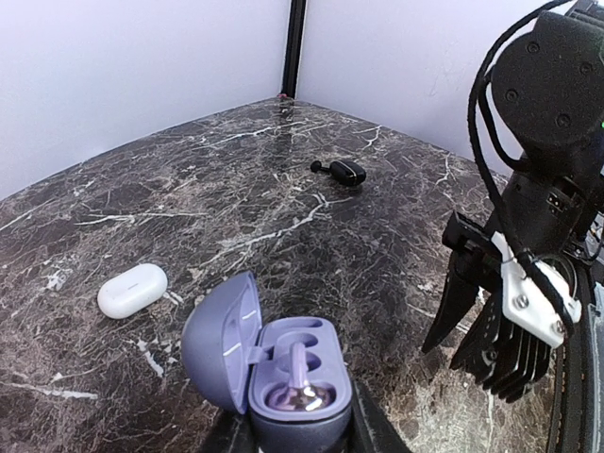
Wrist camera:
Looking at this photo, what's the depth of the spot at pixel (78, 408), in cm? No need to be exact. 17 cm
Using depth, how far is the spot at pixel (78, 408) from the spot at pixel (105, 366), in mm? 41 mm
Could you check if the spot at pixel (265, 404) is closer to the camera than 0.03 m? No
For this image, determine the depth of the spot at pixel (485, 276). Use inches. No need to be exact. 7 in
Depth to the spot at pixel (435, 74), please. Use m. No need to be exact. 0.65 m
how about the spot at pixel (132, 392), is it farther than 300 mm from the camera No
